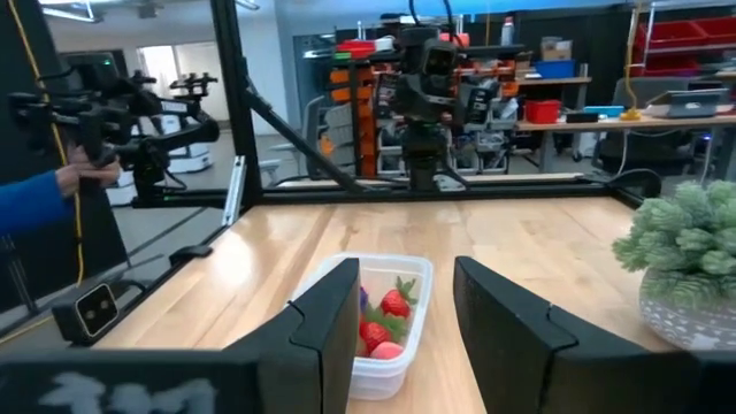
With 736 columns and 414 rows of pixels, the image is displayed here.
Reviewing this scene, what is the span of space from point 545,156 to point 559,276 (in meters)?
2.359

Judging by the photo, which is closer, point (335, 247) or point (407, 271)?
point (407, 271)

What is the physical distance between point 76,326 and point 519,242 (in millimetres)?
527

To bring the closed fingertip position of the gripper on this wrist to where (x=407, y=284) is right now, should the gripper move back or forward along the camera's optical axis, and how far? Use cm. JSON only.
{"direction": "forward", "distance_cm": 28.4}

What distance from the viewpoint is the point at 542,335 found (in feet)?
0.202

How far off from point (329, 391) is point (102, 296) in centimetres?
44.2

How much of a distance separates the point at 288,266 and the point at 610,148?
2852 millimetres

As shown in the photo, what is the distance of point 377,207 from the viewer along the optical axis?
25.97 inches

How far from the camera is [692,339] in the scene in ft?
0.938

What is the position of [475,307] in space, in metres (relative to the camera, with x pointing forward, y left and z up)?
(0.086, -0.025, -0.023)

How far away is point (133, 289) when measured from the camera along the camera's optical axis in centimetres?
43.1

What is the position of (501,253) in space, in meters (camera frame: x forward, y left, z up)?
(0.492, -0.175, -0.059)

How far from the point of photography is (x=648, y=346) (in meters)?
0.327

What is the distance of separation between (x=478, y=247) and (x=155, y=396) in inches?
19.77

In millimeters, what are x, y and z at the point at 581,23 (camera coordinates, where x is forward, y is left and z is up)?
(3465, -1987, 1740)

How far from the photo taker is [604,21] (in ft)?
11.307

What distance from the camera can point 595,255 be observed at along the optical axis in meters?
0.479

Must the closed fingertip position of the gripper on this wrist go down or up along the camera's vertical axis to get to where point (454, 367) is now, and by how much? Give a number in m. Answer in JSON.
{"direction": "down", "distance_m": 0.114}

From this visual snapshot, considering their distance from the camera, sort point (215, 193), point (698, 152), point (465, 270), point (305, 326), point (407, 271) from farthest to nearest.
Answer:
1. point (698, 152)
2. point (215, 193)
3. point (407, 271)
4. point (465, 270)
5. point (305, 326)

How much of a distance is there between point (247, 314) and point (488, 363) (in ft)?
1.136

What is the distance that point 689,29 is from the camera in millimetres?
3306

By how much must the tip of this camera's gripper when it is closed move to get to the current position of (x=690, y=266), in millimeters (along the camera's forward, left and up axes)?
(174, -236, -25)

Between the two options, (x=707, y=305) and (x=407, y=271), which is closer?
(x=707, y=305)

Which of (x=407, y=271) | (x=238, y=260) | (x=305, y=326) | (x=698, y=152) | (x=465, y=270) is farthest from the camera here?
(x=698, y=152)

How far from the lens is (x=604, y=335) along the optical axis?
0.203 feet

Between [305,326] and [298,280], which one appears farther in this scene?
[298,280]

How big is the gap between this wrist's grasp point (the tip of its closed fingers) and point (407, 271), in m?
0.293
